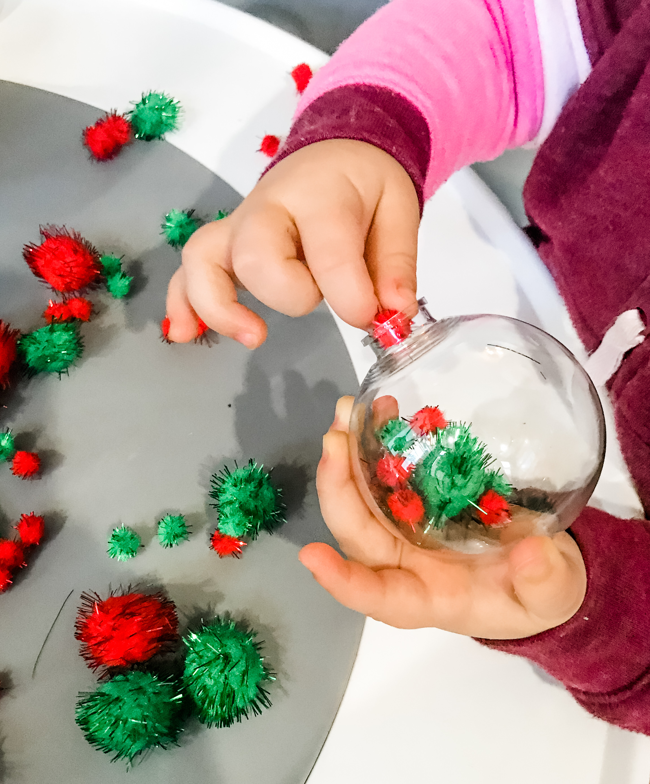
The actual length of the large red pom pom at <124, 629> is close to 0.037m.
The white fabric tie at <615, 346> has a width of 0.010m.
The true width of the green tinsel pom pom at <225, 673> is 0.037m.
